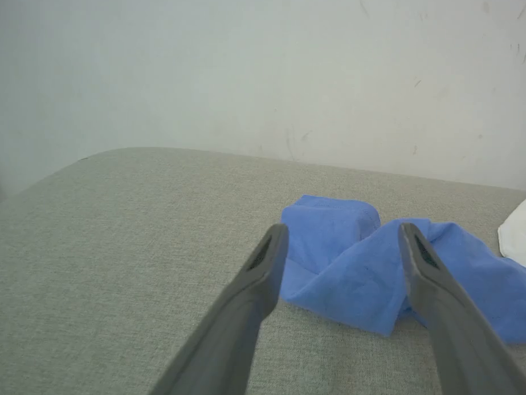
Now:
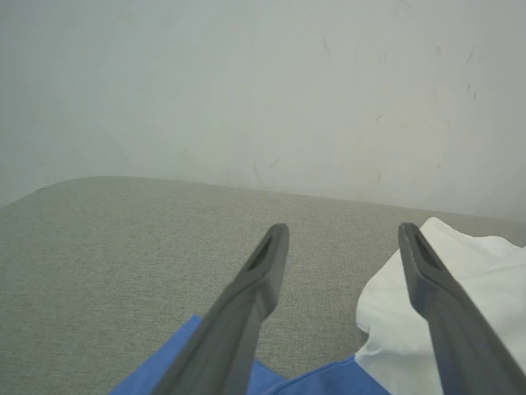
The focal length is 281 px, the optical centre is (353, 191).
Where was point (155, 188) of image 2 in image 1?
[191, 157]
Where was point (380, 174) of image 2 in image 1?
[416, 146]
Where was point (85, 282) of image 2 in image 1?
[129, 245]
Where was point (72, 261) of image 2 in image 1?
[116, 225]
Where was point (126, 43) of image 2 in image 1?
[157, 10]
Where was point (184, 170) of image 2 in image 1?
[218, 142]
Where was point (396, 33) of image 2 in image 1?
out of view
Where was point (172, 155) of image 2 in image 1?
[206, 126]
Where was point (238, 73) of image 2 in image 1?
[270, 38]
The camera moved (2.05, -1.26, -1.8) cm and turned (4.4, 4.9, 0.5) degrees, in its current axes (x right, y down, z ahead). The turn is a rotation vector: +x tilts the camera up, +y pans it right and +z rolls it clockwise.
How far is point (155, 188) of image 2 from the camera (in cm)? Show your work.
In image 1: (191, 157)
Lens distortion: small
Without the rotation = (191, 157) rotated by (-4.4, -4.9, -0.5) degrees = (158, 179)
Disparity in y = 179 − 188 = -9 px, too small to triangulate
Depth by eye ≈ 40.4 cm
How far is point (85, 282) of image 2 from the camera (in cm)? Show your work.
In image 1: (129, 245)
Lens distortion: too large to triangulate
Depth by eye ≈ 23.3 cm
